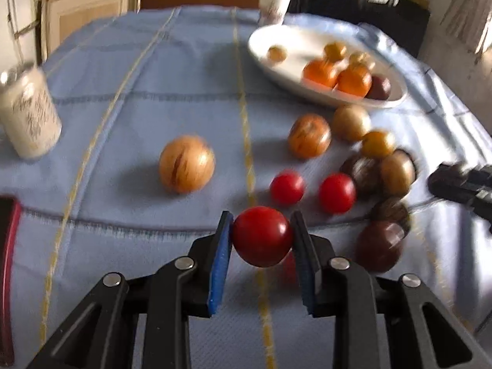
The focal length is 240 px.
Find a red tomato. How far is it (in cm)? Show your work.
Location: (261, 230)
Edge pixels: (239, 254), (285, 218)
Span in the image = sqrt((285 - 239)^2 + (254 - 218)^2) = 58 px
Physical span ≈ 2.8 cm
Depth = focal length * physical span / span in the image = 240 * 2.8 / 58 = 11.6 cm
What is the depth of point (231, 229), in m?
0.11
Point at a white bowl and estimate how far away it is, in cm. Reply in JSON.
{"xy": [304, 44], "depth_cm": 41.5}
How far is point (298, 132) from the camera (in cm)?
21.4
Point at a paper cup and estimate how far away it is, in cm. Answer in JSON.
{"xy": [274, 2], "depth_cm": 44.3}
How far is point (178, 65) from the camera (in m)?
0.32
